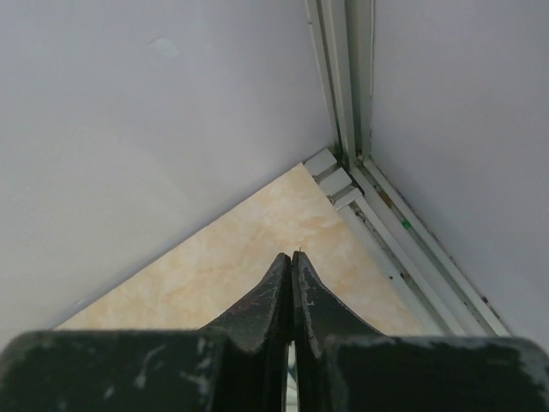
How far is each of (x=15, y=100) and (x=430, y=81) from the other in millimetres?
232

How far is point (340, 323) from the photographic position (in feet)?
0.257

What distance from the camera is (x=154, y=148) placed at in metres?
0.289

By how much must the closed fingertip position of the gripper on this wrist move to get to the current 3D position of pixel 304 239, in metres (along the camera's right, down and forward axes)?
(0.024, 0.014, 0.234)

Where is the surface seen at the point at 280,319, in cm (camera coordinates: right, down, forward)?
(0.1, 2.6, 8.4)

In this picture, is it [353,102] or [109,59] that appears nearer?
[109,59]

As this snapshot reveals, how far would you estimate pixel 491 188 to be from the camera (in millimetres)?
225

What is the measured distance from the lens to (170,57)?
0.229 meters

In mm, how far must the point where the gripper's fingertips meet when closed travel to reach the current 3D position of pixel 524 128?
128

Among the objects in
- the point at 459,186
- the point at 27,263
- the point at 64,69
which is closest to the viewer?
the point at 64,69

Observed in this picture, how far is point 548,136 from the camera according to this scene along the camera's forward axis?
0.515ft

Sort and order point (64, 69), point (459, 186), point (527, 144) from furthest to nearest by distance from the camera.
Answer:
point (459, 186) > point (64, 69) > point (527, 144)

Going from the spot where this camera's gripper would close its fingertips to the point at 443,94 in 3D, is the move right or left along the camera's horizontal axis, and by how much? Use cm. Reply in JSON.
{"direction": "right", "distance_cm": 9.4}

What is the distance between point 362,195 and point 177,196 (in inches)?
7.66

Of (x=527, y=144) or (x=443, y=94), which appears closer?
(x=527, y=144)

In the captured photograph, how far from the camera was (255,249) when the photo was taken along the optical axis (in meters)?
0.393

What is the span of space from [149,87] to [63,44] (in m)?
0.055

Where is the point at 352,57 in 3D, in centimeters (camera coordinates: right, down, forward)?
(5.9, -11.1, 27.2)

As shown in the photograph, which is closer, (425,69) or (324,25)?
(425,69)

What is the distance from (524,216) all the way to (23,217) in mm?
336

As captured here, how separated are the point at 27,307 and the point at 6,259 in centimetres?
9.9

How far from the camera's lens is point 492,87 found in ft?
0.562

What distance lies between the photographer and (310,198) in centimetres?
39.5

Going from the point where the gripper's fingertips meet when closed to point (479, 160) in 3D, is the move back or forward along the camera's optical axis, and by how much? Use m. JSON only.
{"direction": "forward", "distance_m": 0.071}

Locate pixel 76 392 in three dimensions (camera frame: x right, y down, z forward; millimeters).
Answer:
(-16, 15, 31)

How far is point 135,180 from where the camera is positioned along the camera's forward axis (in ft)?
1.010

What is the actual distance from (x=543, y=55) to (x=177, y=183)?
0.928ft
